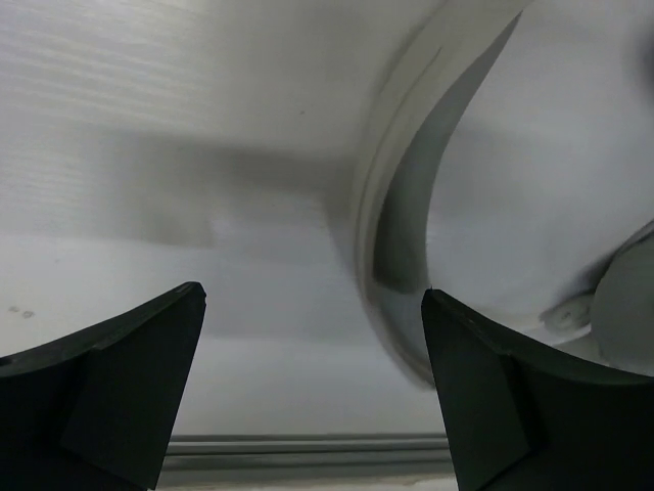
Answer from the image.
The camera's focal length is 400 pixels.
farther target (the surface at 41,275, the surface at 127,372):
the surface at 41,275
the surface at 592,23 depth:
15 cm
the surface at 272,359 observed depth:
21 cm
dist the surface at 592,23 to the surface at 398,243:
11 cm
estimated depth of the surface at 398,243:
18 cm
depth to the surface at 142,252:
16 cm
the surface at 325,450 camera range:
26 cm
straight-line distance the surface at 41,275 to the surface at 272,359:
11 cm
